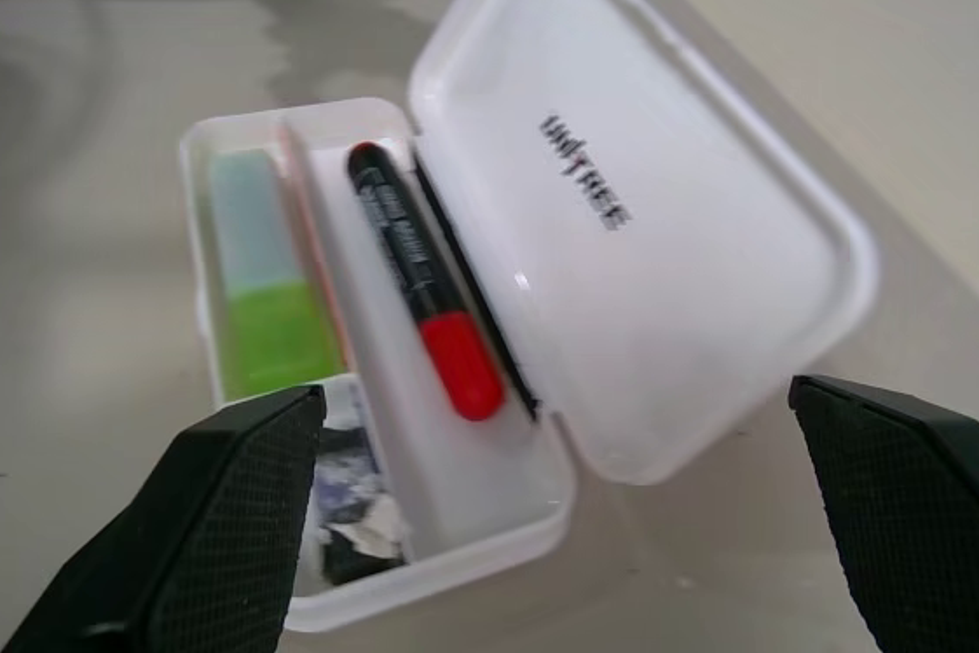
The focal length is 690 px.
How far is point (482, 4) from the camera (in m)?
0.253
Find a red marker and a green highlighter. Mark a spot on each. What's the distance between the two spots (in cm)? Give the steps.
Red marker: pixel (463, 362), depth ≈ 21.1 cm
Green highlighter: pixel (280, 344), depth ≈ 21.2 cm
Offset in the image plane ≈ 5.7 cm
Depth offset = 21.2 − 21.1 = 0.1 cm
Distance = √(offset in the image plane² + depth offset²) = √(5.7² + 0.1²) = 5.7 cm
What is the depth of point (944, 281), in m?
0.261
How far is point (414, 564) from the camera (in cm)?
17.4
